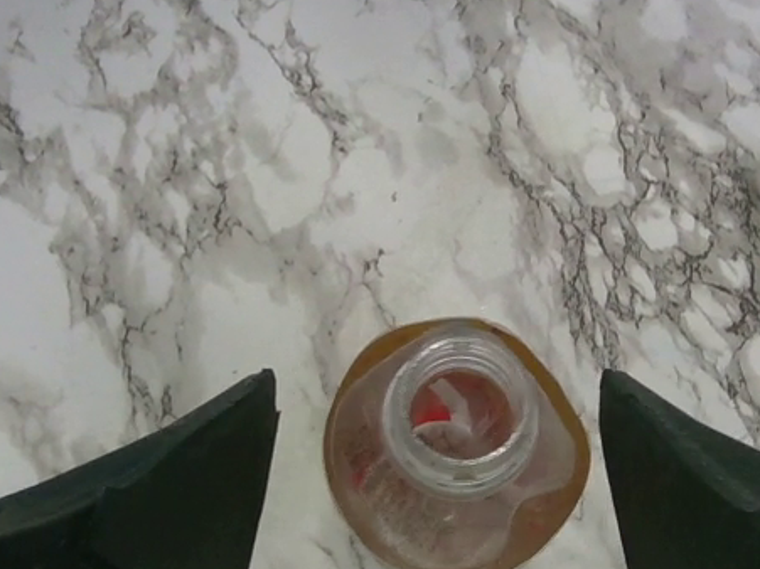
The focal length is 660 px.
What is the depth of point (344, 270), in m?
0.330
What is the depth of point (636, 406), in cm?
11.7
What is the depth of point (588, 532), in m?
0.288
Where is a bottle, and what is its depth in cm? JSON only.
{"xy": [459, 458], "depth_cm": 12.8}
